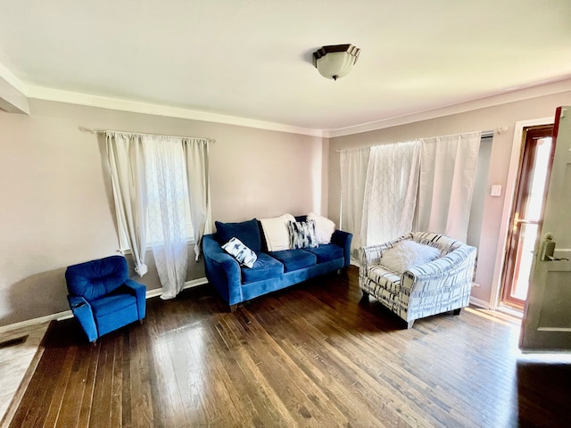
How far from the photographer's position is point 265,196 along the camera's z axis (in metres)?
3.83

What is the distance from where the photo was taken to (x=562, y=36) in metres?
1.43

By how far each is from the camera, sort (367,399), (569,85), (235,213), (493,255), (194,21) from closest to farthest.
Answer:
(194,21), (367,399), (569,85), (493,255), (235,213)

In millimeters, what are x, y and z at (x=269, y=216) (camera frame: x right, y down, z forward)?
(-268, 38, 3922)

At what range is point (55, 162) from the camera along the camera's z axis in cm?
237

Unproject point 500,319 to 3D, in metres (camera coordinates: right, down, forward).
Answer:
(2.35, 1.16, 2.50)

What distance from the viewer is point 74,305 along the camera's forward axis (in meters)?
2.03

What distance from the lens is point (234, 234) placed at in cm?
319

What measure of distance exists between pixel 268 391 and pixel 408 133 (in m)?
3.48

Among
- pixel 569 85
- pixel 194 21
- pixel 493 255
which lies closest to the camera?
pixel 194 21

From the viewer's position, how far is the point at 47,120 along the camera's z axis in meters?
2.29

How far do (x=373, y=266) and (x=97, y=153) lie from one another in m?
3.47

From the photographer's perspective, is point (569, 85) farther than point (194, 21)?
Yes

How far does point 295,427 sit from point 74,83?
3.34m

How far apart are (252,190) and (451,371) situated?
309cm

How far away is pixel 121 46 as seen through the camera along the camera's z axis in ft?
5.05

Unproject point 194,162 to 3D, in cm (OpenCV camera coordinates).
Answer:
(-121, -69, 307)

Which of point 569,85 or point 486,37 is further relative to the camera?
point 569,85

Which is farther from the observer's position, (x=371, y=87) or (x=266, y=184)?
(x=266, y=184)

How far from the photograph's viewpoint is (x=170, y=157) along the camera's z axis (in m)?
2.89

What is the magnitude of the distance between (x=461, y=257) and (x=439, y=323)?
2.47ft

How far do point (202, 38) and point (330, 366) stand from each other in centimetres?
260

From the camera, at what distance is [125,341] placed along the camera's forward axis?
2205 millimetres
